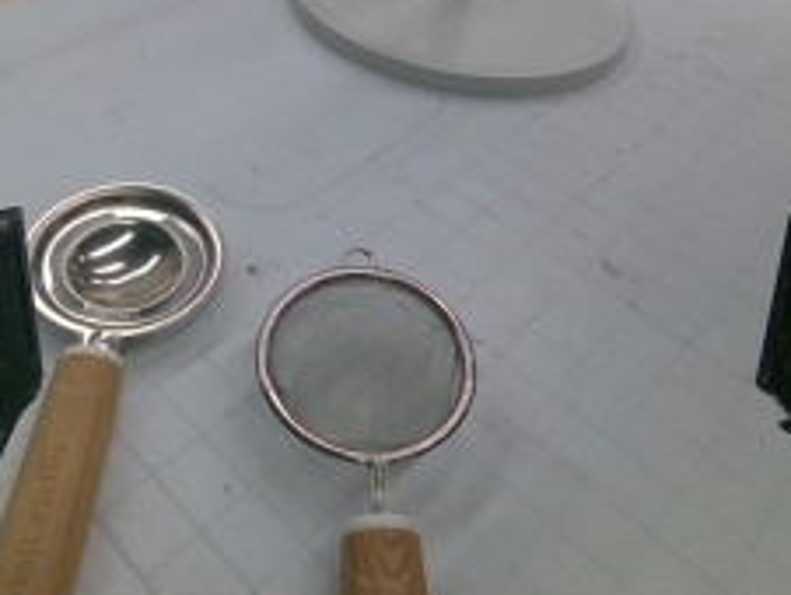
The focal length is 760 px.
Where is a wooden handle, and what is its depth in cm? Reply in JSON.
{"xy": [29, 572], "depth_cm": 19.1}
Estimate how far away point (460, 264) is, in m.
0.306
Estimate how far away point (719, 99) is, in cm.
41.2
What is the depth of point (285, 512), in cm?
22.6
